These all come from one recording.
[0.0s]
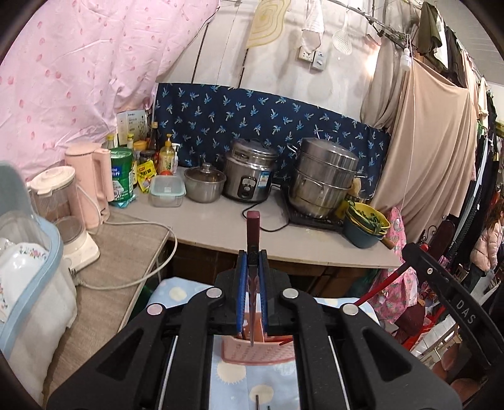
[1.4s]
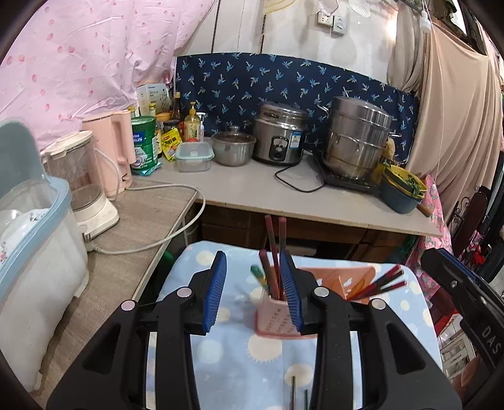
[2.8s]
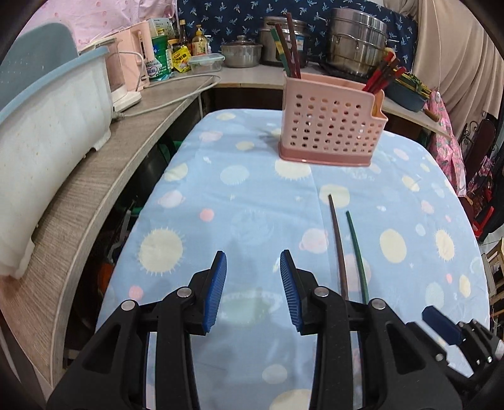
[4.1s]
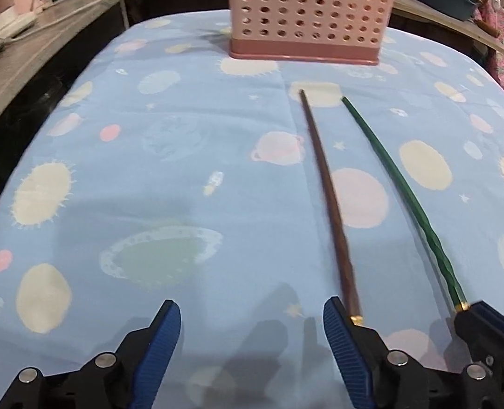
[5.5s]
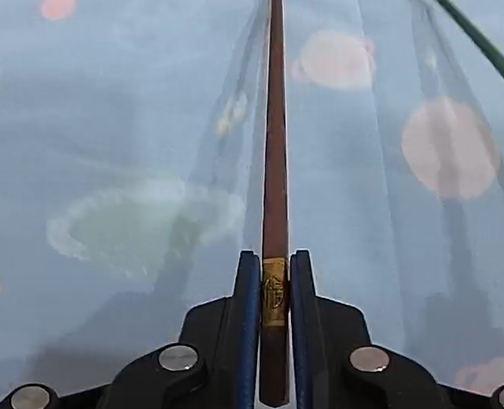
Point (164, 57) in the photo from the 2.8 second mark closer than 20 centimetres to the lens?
no

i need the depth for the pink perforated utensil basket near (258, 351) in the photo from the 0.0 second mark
27.8 centimetres

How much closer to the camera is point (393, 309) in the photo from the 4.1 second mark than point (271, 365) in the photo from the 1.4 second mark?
10.3 centimetres

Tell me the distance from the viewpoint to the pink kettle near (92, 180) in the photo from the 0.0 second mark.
40.5 centimetres

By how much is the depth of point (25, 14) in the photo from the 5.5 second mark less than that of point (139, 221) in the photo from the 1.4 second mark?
19.5 centimetres

